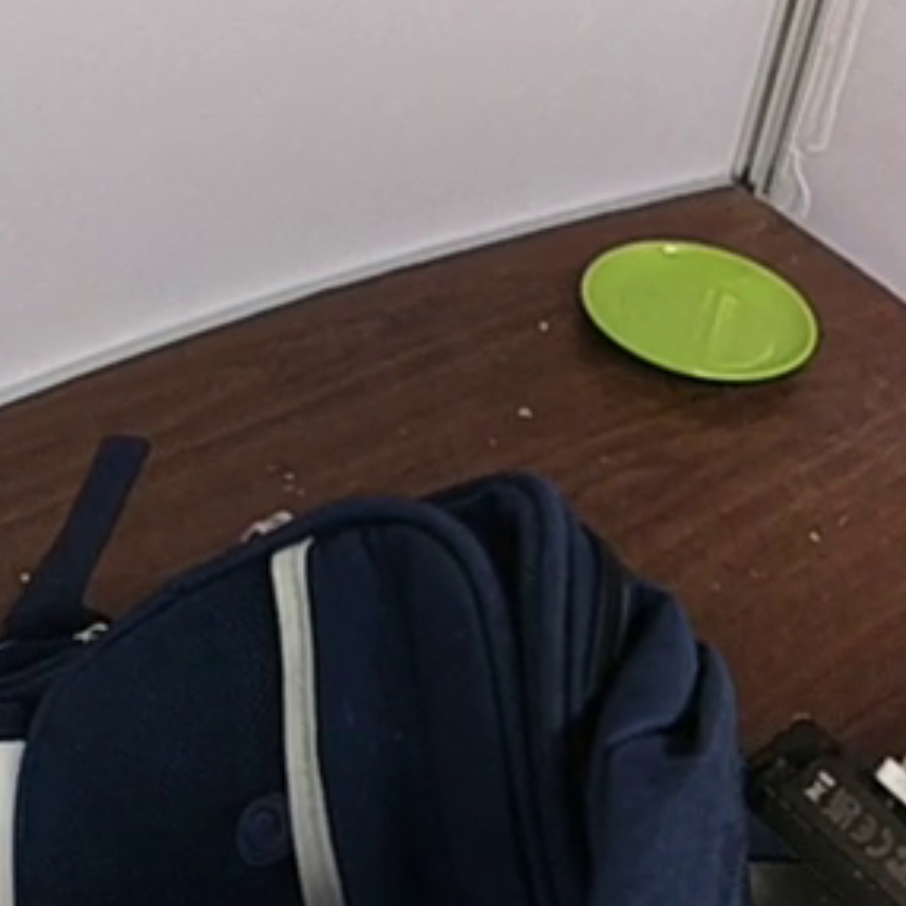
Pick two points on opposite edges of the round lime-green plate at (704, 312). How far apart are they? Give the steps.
True size ≈ 15.1 cm
Edges: (585, 282), (815, 340)
Size in pixels = √((815 - 585)² + (340 - 282)²) = 237 px
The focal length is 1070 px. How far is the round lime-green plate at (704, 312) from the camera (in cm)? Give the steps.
Distance = focal length × true size / size in pixels = 1070 × 15.1 / 237 = 68.2 cm
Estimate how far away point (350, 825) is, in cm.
18.7
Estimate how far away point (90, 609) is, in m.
0.453
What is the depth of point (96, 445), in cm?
52.1
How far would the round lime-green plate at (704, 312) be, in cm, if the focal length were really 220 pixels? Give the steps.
Distance = focal length × true size / size in pixels = 220 × 15.1 / 237 = 14.0 cm
